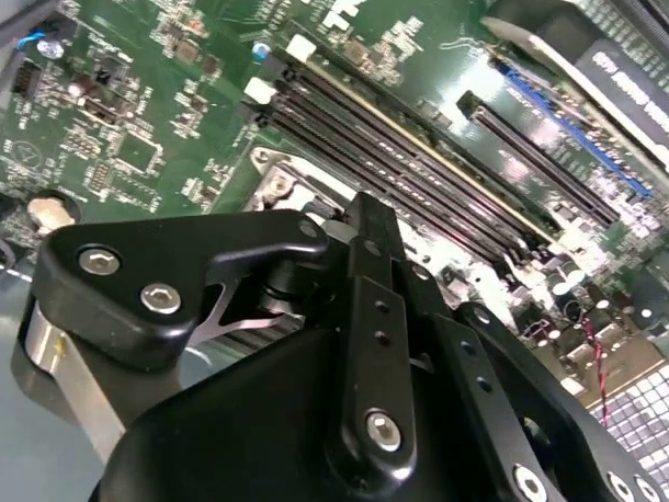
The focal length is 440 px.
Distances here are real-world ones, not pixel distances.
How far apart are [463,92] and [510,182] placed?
1.90 inches

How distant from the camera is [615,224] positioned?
8.16 inches

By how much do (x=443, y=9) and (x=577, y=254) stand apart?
13.6 cm

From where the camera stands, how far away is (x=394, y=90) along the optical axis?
17.2cm

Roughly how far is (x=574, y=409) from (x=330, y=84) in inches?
5.30

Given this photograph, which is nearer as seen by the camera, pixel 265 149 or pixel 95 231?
pixel 95 231

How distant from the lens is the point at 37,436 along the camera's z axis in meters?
0.294

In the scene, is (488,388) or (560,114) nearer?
(488,388)

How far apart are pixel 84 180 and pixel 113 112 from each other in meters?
0.045

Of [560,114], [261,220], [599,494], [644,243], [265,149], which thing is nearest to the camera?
[599,494]

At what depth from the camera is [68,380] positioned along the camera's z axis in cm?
7.2

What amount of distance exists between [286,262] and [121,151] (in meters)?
0.124

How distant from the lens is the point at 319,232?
114 mm

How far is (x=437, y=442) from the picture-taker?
0.074 meters

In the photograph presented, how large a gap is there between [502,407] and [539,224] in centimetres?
12.1

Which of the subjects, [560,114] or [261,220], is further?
[560,114]

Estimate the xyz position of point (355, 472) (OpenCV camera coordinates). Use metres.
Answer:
(0.003, 0.030, 0.059)

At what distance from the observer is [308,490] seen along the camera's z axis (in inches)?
2.27

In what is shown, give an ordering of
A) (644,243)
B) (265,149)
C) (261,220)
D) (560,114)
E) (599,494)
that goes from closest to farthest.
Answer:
(599,494) < (261,220) < (560,114) < (265,149) < (644,243)

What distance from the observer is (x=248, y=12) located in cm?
15.7

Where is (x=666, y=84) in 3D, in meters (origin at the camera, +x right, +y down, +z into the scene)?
(0.132, -0.066, 0.170)

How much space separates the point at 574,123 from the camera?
15.3cm

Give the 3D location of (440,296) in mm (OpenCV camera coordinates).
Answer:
(28, 12, 116)
